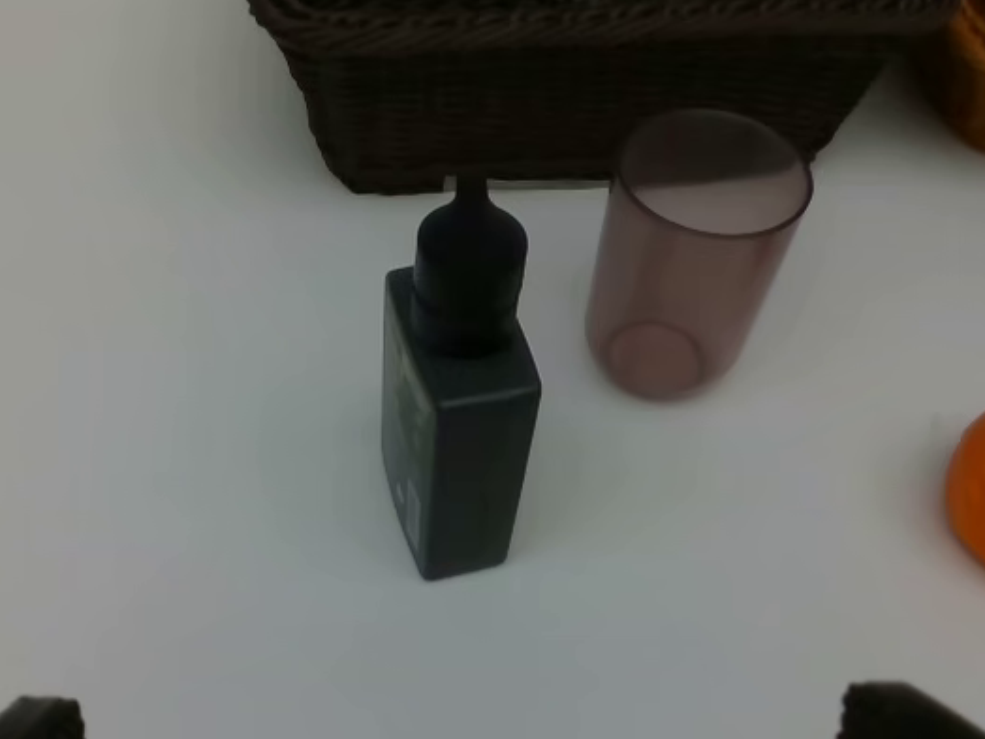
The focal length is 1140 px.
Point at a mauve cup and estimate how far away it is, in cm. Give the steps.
Pixel: (709, 188)
Endpoints: (618, 385), (742, 117)
Size in the image = √((742 − 618)² + (385 − 117)²) = 295 px
Physical size ≈ 11.1 cm
Distance = focal length × physical size / size in the image = 1140 × 11.1 / 295 = 42.9 cm
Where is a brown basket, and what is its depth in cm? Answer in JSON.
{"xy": [429, 85], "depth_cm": 46.6}
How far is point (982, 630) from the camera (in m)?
0.41
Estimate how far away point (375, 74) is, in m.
0.46
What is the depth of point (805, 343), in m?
0.49
